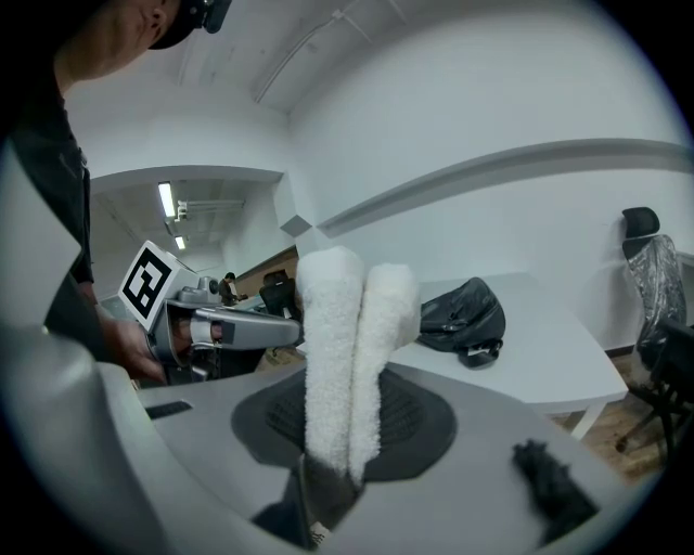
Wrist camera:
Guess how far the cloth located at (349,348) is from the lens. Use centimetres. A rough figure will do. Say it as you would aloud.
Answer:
Seven centimetres.
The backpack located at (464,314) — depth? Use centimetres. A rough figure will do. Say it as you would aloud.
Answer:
Forty centimetres.
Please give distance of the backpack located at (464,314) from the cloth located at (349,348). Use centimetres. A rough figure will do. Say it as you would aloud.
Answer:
Forty-six centimetres.
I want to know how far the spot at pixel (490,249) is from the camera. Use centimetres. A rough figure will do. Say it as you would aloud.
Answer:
Eighty-five centimetres.
